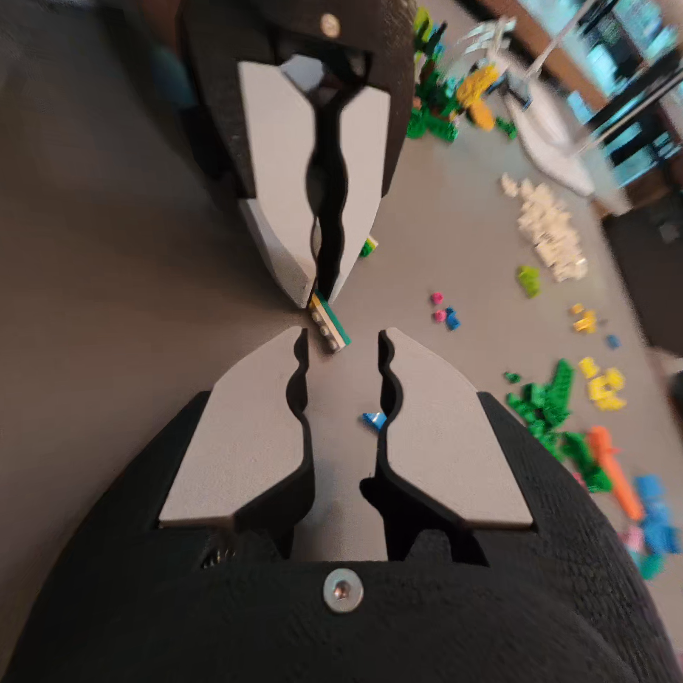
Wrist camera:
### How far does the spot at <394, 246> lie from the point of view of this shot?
232 millimetres

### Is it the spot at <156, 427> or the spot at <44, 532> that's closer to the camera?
the spot at <44, 532>

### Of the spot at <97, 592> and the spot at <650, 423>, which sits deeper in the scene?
the spot at <650, 423>

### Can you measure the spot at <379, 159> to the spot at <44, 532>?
178 millimetres

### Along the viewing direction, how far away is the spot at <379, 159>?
154 millimetres

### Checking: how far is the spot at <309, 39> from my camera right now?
122 millimetres

